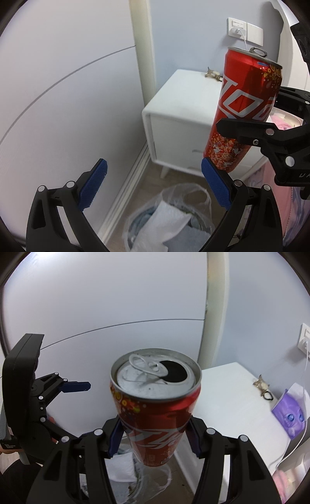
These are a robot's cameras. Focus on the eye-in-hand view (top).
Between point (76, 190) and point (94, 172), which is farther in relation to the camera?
point (94, 172)

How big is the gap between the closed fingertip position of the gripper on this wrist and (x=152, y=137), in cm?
23.5

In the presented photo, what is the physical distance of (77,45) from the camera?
0.206 m

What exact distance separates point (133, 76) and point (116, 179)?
1.592 feet

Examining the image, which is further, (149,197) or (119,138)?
(149,197)

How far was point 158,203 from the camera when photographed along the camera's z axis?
11.71 inches

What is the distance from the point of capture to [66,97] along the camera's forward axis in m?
0.232

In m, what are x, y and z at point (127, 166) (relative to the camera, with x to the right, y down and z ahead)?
(-0.136, 0.215, 0.605)

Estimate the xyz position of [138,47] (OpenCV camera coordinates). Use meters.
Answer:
(-0.071, -0.377, 0.478)

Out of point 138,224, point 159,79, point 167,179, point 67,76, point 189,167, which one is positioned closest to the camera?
point 67,76

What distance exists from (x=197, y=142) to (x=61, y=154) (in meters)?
0.364

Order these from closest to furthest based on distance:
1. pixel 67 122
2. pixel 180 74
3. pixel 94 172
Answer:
pixel 94 172
pixel 67 122
pixel 180 74

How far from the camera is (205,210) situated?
48.7 cm

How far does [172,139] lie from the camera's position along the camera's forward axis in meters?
0.329

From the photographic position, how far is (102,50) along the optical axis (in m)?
0.290

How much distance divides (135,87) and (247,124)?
50.4 cm

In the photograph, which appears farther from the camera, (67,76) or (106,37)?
(106,37)

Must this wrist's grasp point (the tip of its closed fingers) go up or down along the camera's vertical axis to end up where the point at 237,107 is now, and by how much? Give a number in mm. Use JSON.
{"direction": "up", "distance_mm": 50}

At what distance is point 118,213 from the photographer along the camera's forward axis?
484 millimetres

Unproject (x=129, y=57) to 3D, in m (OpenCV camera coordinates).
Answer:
(-0.094, -0.275, 0.415)

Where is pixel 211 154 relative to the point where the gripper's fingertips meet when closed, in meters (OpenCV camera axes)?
(0.077, 0.002, 0.009)

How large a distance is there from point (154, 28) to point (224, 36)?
1.031 feet

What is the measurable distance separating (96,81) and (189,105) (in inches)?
10.65

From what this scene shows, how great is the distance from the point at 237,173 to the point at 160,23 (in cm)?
67.5

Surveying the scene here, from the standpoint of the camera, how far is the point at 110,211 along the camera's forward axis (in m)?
0.478

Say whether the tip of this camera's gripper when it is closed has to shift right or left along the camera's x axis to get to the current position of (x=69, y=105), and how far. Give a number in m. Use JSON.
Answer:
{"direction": "left", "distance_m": 0.212}

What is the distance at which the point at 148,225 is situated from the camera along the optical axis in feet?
0.932
